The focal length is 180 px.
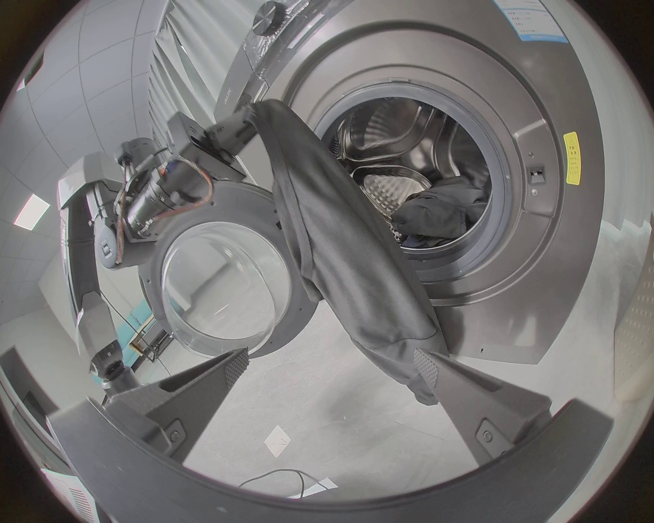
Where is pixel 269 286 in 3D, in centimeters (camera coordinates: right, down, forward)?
(-13.2, 5.9, 38.7)

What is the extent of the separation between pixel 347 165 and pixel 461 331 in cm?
57.7

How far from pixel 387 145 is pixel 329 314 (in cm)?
71.7

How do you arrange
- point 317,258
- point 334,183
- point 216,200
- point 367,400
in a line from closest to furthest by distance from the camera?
point 334,183 → point 317,258 → point 216,200 → point 367,400

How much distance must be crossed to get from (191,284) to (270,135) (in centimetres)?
35.9

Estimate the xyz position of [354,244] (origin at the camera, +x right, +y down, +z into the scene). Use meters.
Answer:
(0.026, -0.015, 0.175)

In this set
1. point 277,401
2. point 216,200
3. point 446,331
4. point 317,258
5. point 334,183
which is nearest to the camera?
point 334,183

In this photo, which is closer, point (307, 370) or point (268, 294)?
point (268, 294)

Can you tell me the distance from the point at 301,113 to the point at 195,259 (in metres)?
0.343

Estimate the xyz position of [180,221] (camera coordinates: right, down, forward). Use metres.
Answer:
(-0.296, -0.077, 0.287)

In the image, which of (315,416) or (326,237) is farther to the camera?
(315,416)

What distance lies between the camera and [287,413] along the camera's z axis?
19.35 inches

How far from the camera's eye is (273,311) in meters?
0.412

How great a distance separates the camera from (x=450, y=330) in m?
0.336

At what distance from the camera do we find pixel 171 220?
0.918 ft

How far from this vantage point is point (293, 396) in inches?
21.36

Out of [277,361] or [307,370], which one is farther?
[277,361]

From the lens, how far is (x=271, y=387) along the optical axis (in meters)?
0.615

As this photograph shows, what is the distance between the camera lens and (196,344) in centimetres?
36.2

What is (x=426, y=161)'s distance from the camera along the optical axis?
388mm

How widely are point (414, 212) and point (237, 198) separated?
0.362 metres

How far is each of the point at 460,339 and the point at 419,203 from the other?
0.331 meters

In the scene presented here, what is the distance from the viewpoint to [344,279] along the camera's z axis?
19.3cm
